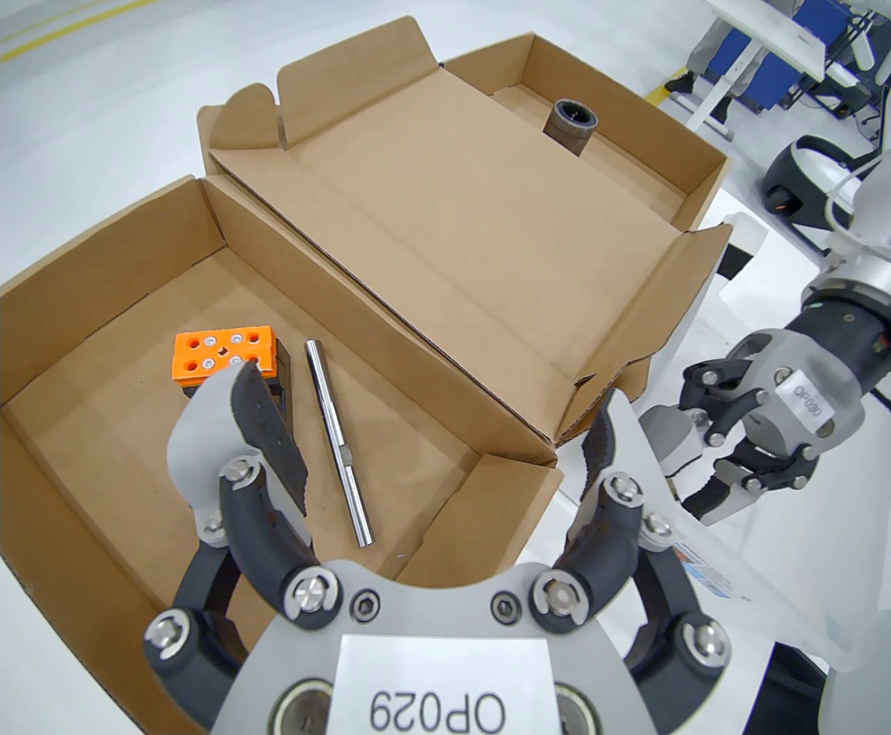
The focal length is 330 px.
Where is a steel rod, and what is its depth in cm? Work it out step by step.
Location: (336, 443)
Opposite edges: (309, 340), (367, 545)
Span in pixels = √((367 - 309)² + (545 - 340)²) = 213 px
Real span ≈ 14.9 cm
Distance = focal length · real span / span in pixels = 330 · 14.9 / 213 = 23.1 cm
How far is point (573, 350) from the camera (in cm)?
24.3
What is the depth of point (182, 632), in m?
0.062
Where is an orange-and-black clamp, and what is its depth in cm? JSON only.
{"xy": [221, 353], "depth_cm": 20.0}
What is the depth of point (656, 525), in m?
0.076
